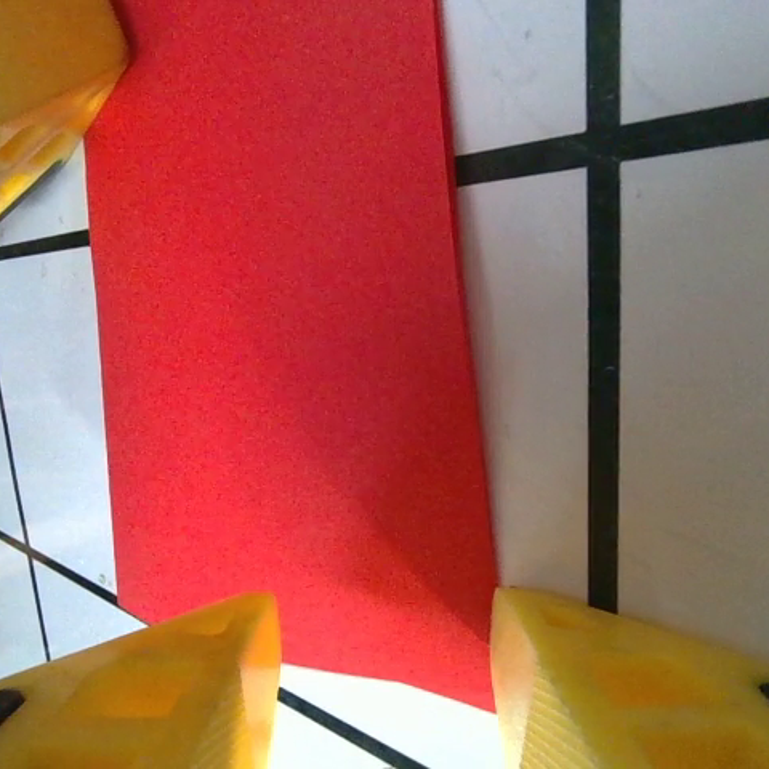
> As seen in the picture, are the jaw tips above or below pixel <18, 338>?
below
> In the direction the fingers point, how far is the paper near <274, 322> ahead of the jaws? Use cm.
3.9
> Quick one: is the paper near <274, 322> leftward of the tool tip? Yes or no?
yes
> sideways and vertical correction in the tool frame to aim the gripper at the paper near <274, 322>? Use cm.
left by 1.9 / up by 3.3
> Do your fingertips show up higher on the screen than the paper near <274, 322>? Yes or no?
no
